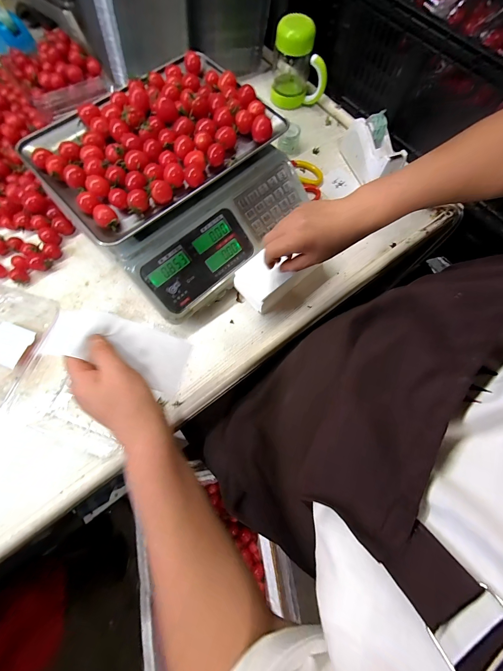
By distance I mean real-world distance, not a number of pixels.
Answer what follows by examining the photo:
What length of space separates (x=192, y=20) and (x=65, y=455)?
0.80 metres

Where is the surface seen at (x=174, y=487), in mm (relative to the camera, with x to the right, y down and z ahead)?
(-70, 138, 238)

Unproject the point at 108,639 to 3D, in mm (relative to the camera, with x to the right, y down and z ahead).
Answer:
(-465, 985, 853)

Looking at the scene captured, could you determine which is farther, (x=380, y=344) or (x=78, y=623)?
(x=78, y=623)

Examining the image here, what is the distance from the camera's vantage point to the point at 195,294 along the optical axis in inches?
16.34

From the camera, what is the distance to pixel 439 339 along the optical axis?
18.0 cm

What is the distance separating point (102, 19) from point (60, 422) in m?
0.67

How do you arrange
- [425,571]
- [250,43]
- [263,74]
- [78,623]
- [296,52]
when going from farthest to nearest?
[78,623], [263,74], [250,43], [296,52], [425,571]

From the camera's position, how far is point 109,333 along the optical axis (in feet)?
0.97

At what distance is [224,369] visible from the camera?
424mm

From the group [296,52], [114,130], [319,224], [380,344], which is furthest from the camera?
[296,52]

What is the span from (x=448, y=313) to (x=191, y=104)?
0.44 meters

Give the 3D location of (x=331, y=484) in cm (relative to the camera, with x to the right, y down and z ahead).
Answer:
(5.5, 10.1, 17.8)

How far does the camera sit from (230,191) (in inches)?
16.22

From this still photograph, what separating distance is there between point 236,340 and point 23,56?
0.72 meters

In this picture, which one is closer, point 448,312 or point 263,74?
point 448,312

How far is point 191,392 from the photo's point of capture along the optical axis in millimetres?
409

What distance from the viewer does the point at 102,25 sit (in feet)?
1.48

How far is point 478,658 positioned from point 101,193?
501 millimetres

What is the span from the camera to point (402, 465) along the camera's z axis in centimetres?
15.5

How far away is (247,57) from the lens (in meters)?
0.58

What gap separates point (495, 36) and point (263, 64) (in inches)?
19.07

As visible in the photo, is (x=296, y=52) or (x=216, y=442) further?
(x=296, y=52)
